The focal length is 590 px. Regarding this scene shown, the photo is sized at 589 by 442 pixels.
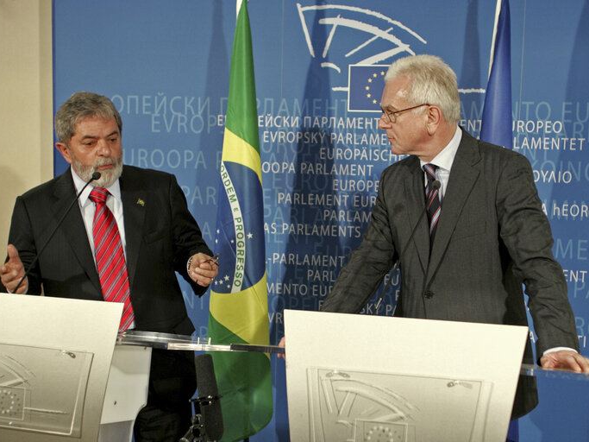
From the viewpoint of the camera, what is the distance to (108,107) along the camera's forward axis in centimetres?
250

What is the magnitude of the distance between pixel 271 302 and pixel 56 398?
2.34 m

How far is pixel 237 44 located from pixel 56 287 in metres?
1.80

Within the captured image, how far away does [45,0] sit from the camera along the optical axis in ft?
13.4

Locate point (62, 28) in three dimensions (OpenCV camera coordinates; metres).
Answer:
(-1.54, -1.27, 3.95)

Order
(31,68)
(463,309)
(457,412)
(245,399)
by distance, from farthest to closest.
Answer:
1. (31,68)
2. (245,399)
3. (463,309)
4. (457,412)

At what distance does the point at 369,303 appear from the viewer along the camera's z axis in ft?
12.5

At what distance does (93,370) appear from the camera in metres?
1.57

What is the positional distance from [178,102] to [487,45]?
1965 millimetres

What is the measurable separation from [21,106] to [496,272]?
345cm

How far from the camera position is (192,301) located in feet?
13.0

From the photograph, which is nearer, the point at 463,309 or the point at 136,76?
the point at 463,309

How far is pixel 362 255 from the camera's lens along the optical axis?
7.96 feet

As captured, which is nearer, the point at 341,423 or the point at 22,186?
the point at 341,423

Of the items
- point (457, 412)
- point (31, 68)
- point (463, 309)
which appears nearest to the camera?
point (457, 412)

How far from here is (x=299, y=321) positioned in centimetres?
144

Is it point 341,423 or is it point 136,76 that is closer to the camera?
point 341,423

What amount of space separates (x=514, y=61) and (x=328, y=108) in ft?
3.74

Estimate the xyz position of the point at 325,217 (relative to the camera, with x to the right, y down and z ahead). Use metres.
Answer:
(0.20, -0.02, 3.78)

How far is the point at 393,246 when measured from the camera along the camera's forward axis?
2448 millimetres

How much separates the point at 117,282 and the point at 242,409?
1394 mm

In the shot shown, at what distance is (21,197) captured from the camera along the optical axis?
2.47m

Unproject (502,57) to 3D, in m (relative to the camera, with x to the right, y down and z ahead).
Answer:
(1.14, -0.90, 3.27)
